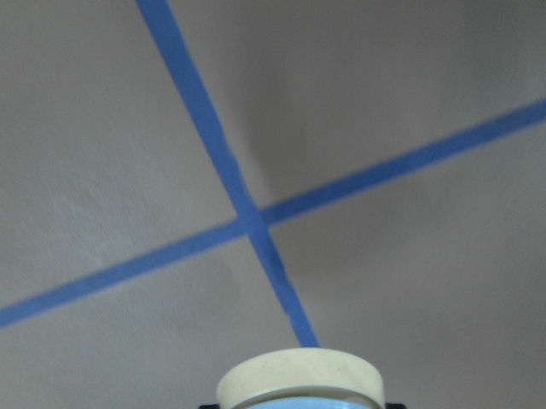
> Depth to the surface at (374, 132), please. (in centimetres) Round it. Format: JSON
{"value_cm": 18}
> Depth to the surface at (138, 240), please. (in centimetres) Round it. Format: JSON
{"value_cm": 20}
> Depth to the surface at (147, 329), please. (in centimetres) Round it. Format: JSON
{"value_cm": 22}
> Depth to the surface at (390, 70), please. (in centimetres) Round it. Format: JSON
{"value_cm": 17}
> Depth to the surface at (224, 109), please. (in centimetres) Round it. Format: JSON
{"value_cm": 17}
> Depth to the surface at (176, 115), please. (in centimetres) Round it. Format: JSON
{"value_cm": 17}
